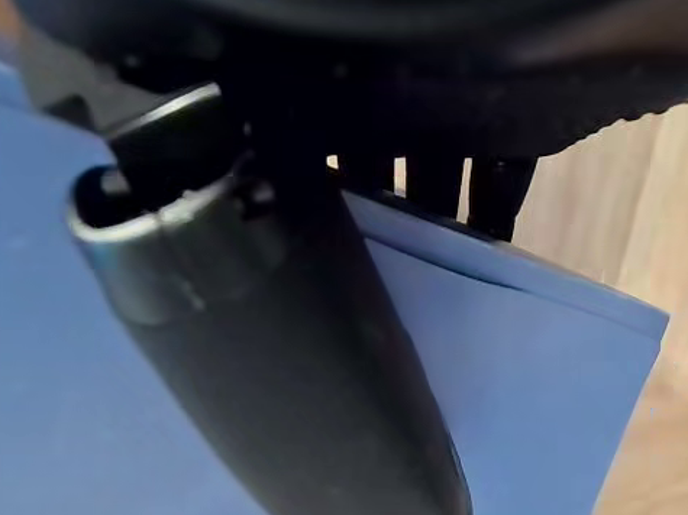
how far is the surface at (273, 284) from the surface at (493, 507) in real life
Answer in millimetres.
105

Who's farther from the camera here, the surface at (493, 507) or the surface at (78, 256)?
surface at (493, 507)

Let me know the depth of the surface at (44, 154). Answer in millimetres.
87

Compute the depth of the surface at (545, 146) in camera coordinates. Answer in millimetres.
74

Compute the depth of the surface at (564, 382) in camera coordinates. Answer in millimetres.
117

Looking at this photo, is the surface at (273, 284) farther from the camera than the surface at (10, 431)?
No.

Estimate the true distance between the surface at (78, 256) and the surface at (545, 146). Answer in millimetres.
94

